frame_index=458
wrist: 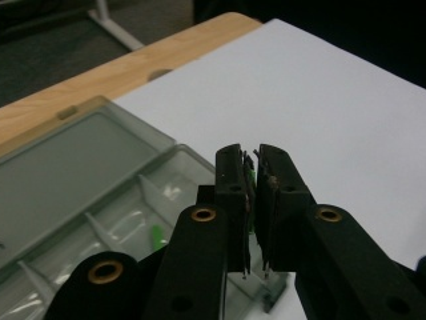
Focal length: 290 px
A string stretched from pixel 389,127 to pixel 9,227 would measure 16.0 inches.
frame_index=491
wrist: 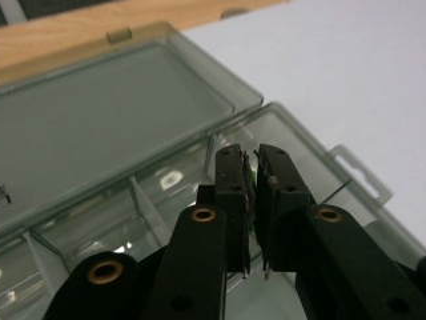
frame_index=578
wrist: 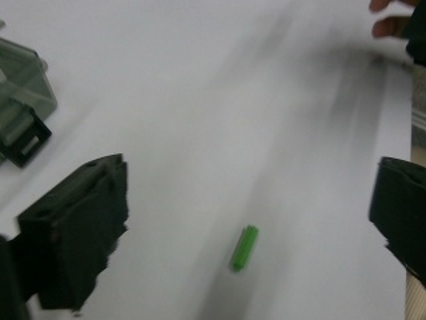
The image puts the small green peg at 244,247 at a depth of 6.1 inches.
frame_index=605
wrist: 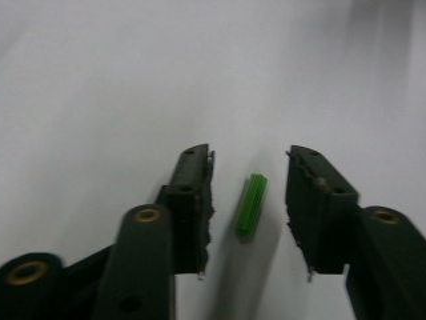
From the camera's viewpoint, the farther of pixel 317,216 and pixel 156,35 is pixel 156,35.
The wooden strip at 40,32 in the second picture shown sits 10.6 inches from the camera.
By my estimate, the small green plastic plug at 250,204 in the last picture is 4.4 inches from the camera.
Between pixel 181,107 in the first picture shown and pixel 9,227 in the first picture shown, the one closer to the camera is pixel 9,227 in the first picture shown.
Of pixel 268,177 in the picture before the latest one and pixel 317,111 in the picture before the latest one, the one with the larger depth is pixel 317,111 in the picture before the latest one.
